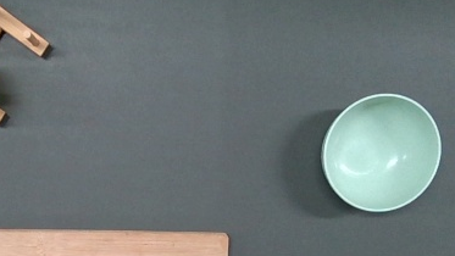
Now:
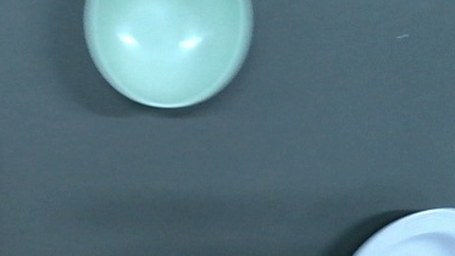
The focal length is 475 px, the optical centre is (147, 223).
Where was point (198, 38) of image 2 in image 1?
[396, 159]
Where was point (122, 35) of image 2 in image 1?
[341, 161]
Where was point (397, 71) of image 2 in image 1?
out of view
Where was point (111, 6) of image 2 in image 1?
[332, 142]
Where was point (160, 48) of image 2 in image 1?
[365, 167]
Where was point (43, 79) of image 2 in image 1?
[277, 194]
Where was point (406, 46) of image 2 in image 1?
out of view
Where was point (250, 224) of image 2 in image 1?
out of view
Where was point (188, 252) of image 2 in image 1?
out of view
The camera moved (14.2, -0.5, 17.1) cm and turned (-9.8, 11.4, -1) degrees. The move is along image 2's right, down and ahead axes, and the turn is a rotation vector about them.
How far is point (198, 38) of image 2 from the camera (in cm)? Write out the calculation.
In image 1: (396, 159)
Lens distortion: small
With the camera's turn undone = (396, 159) rotated by (9.8, -11.4, 1) degrees = (294, 85)
Parallax in x = 294 − 198 = 96 px
Pixels from centre = 294 − 147 = 147 px
Depth = (focal length × move right − pixels from centre × move ahead) ÷ parallax = (475 × 14.2 − 147 × 17.1) ÷ 96 = (6745 − 2513.7) ÷ 96 = 4231.3 ÷ 96 = 44.1 cm
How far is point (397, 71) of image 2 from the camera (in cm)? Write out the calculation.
In image 1: out of view, so can't triangulate
Depth by eye ≈ 49.0 cm
